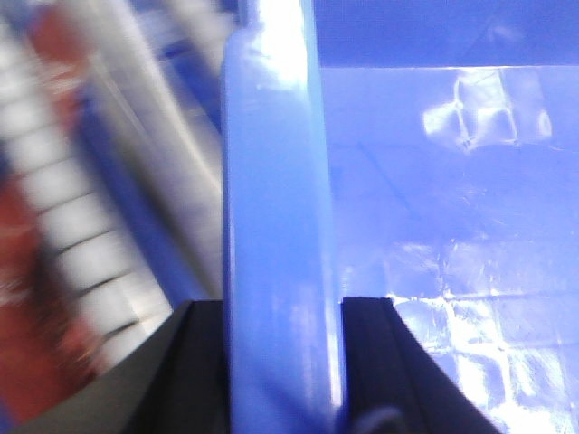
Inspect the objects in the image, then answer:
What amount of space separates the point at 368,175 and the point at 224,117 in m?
0.198

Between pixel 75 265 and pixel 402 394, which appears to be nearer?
pixel 402 394

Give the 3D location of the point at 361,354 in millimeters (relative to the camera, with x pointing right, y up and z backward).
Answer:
(15, -29, -85)

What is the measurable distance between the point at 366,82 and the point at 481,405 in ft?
0.664

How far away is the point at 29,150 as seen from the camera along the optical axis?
0.352 m

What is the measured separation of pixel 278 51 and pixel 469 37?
9.18 inches

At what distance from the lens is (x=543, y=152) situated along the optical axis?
297 mm

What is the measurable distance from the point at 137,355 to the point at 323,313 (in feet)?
0.118

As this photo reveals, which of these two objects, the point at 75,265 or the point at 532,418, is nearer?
the point at 532,418

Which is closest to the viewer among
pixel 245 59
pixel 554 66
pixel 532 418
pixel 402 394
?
pixel 402 394

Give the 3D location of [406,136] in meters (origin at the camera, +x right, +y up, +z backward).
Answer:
(0.082, 0.041, -0.291)

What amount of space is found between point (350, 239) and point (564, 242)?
0.132 m

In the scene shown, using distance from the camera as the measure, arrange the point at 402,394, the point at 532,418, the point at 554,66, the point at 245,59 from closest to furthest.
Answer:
the point at 402,394
the point at 245,59
the point at 532,418
the point at 554,66

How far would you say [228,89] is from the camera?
0.317 feet

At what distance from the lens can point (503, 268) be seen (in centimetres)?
27.2

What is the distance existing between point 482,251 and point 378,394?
226mm

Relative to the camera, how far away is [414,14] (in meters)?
0.266

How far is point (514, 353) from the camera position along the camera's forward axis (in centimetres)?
25.6

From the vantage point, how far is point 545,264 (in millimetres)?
274

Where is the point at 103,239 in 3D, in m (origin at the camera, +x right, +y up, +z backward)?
(-0.129, -0.030, -0.328)

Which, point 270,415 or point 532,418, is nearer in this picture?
point 270,415

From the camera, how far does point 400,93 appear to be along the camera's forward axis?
30.0 centimetres

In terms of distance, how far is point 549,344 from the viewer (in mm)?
259
